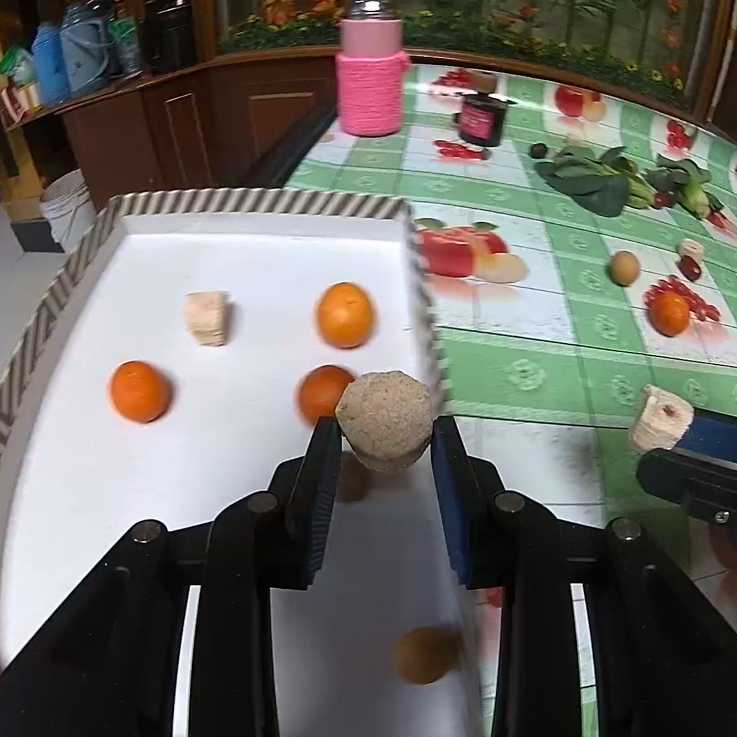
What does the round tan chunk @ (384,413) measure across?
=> About 0.027 m.
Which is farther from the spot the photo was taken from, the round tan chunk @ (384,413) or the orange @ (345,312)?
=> Looks like the orange.
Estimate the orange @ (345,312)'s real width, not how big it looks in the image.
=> About 0.030 m, judging by the image.
